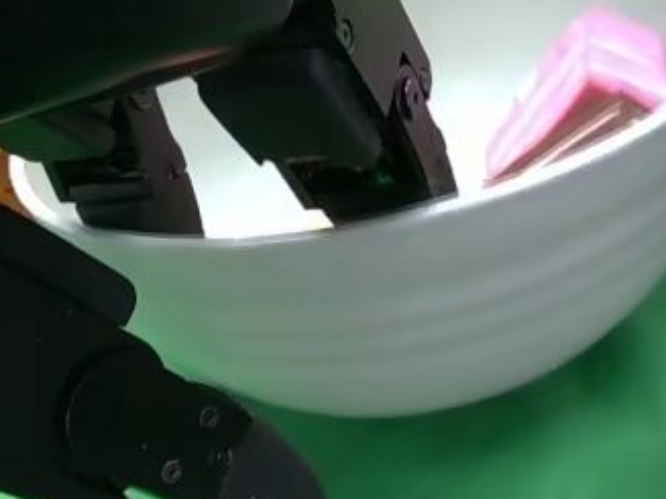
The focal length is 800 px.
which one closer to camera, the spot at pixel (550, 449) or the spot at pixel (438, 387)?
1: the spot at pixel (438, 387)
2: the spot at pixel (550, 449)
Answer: 1
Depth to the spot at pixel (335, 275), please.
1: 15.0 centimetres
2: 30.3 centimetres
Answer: 1
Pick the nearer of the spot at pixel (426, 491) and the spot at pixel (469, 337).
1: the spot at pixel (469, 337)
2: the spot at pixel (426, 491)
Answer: 1
